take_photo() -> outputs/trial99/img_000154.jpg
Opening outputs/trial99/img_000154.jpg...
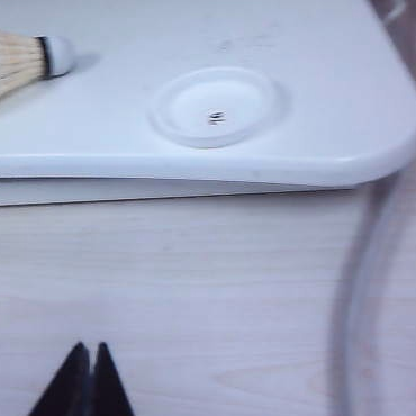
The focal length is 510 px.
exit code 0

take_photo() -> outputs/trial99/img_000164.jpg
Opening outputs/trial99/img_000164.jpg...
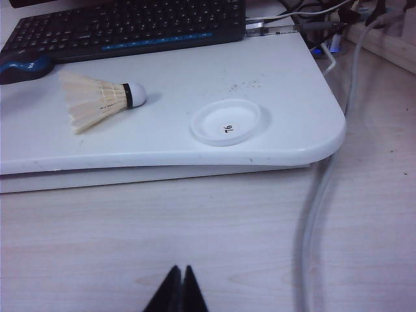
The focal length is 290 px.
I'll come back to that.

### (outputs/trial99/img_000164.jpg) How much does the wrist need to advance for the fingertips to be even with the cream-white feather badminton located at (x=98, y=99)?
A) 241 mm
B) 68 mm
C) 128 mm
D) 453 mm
A

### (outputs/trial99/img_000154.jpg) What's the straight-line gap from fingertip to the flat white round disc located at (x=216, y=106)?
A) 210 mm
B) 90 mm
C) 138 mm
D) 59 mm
A

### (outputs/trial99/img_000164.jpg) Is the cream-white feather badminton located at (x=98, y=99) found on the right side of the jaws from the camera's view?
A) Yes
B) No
B

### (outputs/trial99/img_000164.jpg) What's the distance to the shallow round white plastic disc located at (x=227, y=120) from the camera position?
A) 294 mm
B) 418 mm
A

